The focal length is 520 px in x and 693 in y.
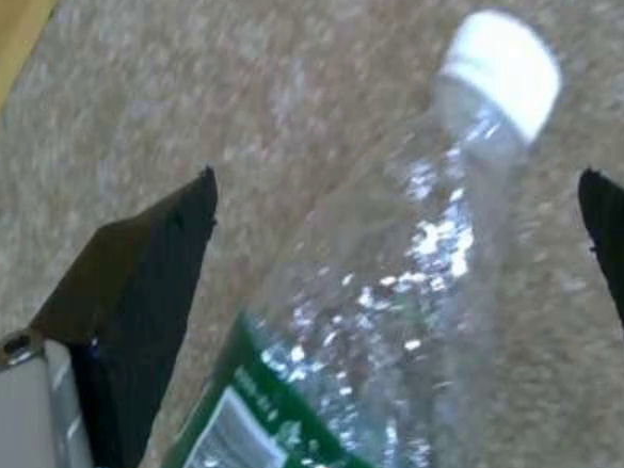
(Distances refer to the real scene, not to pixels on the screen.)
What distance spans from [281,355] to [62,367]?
0.234ft

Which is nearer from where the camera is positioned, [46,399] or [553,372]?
[46,399]

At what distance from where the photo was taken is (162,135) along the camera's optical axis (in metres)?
0.24

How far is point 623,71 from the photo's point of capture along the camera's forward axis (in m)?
0.17

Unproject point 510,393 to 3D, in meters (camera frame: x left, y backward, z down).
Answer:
(-0.068, -0.172, 0.041)

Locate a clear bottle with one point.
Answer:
(397, 289)

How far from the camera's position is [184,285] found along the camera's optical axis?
0.377ft

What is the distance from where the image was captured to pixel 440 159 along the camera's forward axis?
0.17 meters

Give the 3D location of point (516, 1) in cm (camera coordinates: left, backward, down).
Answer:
(-7.6, -18.0, -6.4)

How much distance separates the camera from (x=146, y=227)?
0.342 feet

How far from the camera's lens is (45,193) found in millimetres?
262

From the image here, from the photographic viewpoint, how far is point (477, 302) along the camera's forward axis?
0.554 ft

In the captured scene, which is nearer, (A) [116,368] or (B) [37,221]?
(A) [116,368]

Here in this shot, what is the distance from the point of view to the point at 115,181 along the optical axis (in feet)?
0.81

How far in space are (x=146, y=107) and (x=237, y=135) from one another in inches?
2.01

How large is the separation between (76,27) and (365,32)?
0.489ft

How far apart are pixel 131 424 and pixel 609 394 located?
5.71 inches

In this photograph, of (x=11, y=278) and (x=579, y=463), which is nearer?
(x=579, y=463)
